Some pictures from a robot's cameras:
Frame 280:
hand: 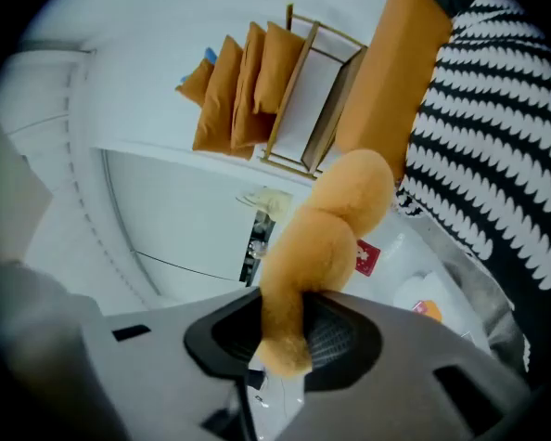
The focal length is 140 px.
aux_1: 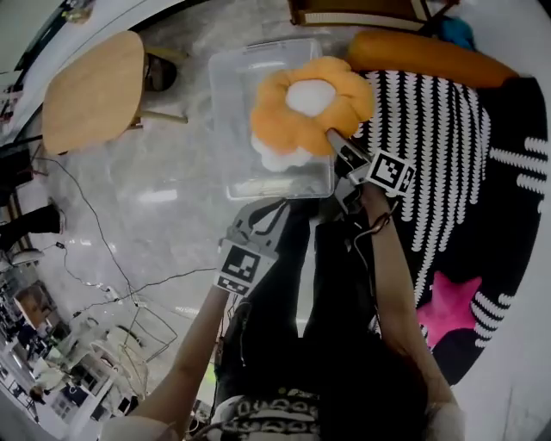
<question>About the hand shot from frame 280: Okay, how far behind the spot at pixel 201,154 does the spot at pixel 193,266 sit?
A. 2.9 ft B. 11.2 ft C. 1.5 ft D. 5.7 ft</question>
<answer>A</answer>
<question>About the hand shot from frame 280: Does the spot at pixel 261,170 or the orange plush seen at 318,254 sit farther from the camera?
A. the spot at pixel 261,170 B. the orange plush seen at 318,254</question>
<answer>A</answer>
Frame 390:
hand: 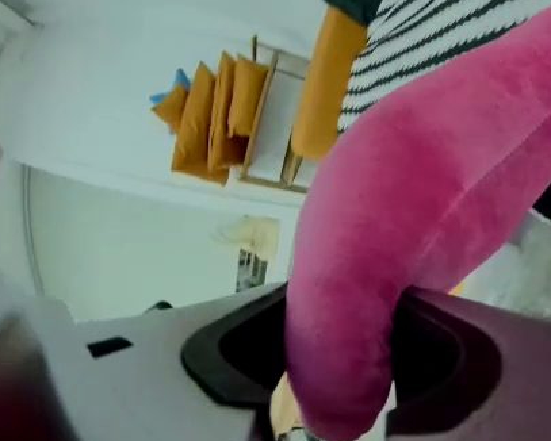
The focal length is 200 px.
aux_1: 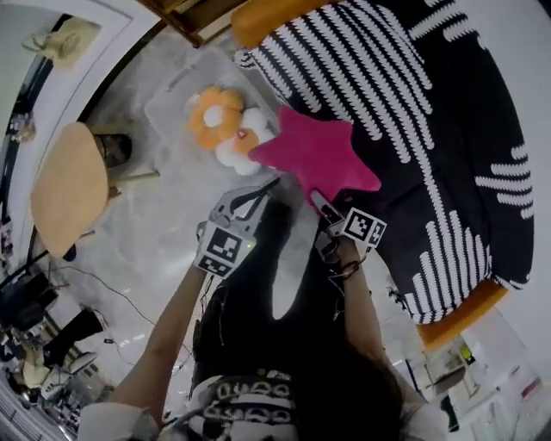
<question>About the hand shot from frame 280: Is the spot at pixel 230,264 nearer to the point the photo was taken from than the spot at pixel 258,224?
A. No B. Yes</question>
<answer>A</answer>
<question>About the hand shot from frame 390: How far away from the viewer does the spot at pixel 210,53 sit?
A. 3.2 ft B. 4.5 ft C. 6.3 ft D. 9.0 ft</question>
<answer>A</answer>
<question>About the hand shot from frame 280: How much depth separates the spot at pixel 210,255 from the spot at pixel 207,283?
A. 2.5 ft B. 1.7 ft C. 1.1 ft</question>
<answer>C</answer>
